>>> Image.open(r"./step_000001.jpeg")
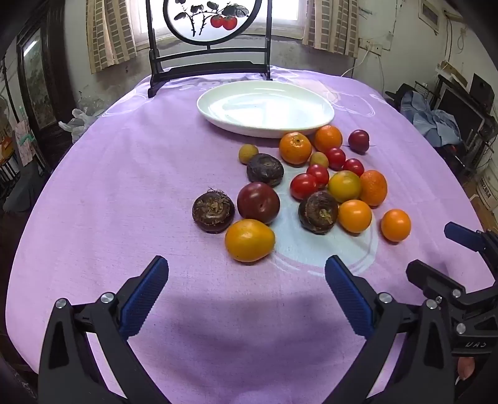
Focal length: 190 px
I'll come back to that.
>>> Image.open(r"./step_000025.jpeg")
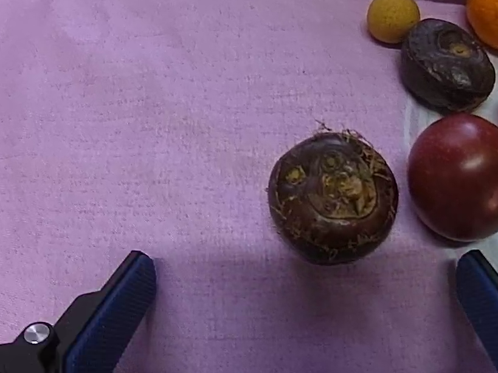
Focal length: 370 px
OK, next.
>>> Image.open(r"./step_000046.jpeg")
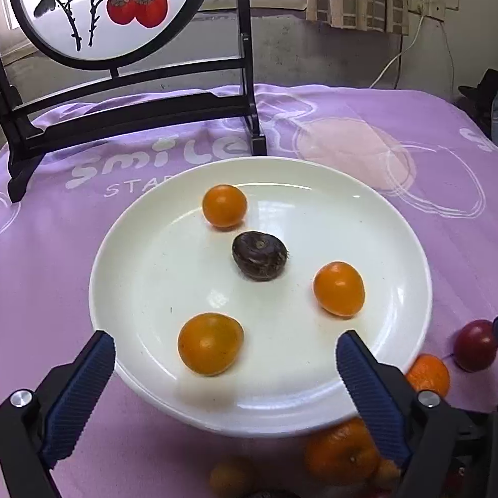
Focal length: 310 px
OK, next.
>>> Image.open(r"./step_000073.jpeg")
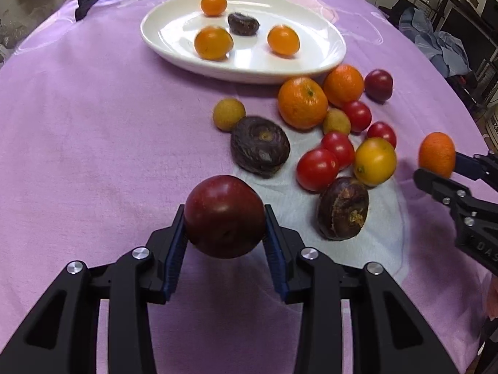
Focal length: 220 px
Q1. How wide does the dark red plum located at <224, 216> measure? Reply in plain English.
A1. Something like 0.038 m.

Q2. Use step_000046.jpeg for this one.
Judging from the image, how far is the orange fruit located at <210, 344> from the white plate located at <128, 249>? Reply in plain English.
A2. I get 0.121 m.

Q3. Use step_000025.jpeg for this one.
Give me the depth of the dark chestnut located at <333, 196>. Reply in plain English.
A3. 0.110 m, roughly.

